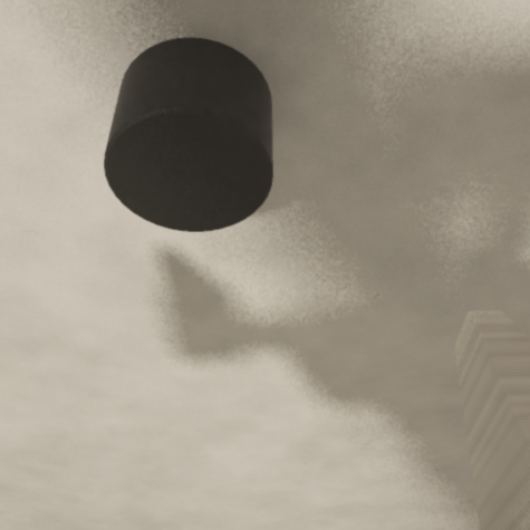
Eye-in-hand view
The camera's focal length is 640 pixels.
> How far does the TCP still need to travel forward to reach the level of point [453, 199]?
~3 in
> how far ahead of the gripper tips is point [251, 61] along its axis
~3 in
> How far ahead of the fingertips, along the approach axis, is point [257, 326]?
~3 in
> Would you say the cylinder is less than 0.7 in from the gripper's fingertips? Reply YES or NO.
NO
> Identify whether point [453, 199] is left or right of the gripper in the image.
Right
